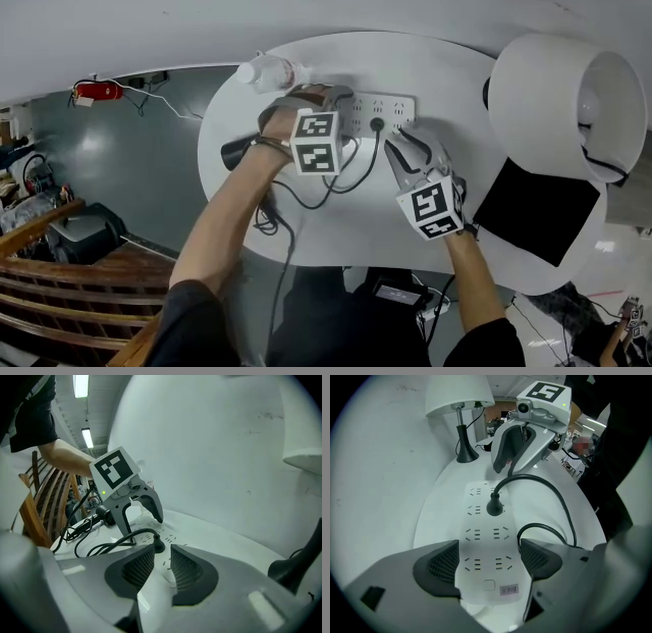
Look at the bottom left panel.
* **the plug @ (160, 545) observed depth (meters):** 0.143
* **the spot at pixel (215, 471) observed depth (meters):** 0.191
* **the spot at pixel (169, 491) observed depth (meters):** 0.379
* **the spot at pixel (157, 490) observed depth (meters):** 0.453
